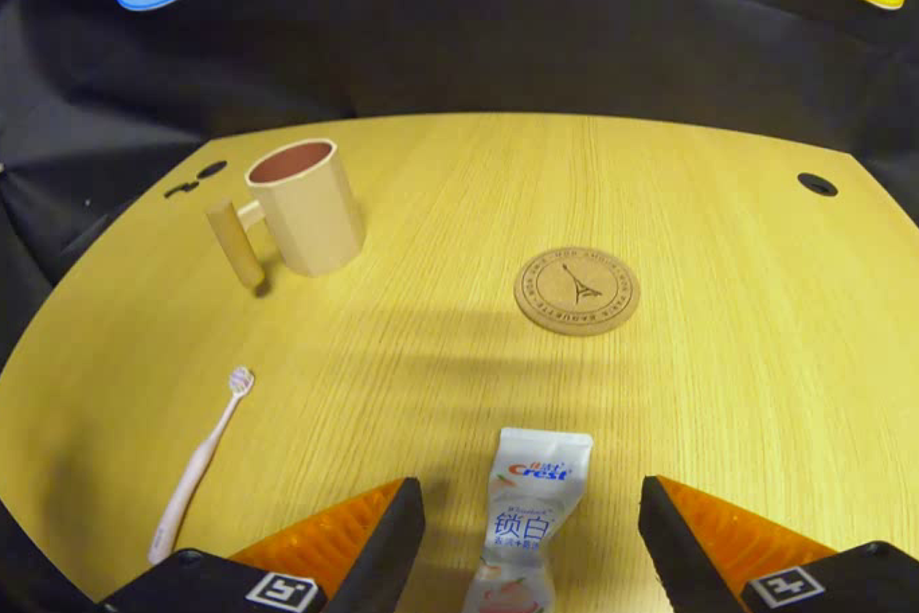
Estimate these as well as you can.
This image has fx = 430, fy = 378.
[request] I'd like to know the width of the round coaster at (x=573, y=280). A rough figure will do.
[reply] 9 centimetres
